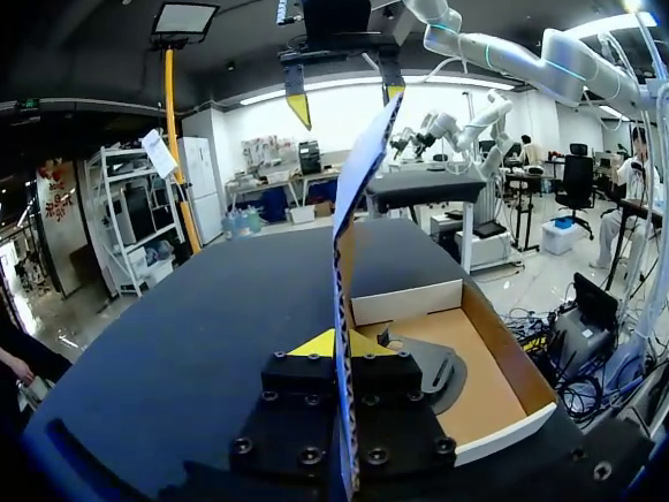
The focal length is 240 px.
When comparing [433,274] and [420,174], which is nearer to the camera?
[433,274]

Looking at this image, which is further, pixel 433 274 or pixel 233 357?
pixel 433 274

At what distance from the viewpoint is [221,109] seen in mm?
4256

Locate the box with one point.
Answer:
(495, 375)

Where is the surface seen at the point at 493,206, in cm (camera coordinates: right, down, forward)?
(130.8, -35.7, 167.4)

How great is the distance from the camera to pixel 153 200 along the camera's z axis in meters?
2.934

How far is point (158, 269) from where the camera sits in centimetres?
238.4

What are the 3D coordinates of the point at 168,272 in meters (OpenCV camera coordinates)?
(-2.085, 0.285, 2.539)

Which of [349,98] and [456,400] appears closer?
[456,400]

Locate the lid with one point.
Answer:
(348, 198)

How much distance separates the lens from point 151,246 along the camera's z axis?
8.641ft

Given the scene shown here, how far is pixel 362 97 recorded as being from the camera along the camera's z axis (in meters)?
4.136

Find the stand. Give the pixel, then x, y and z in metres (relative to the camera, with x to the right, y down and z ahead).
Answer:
(431,370), at (0.079, 0.099, 0.172)

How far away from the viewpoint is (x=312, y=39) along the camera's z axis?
0.615 feet

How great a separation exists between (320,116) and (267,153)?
1.339 meters

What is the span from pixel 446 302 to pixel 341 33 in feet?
1.080

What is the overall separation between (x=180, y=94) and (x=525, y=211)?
557.6cm

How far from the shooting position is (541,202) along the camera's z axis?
3216 mm

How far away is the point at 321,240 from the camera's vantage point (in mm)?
612

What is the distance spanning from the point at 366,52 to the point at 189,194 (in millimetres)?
4160
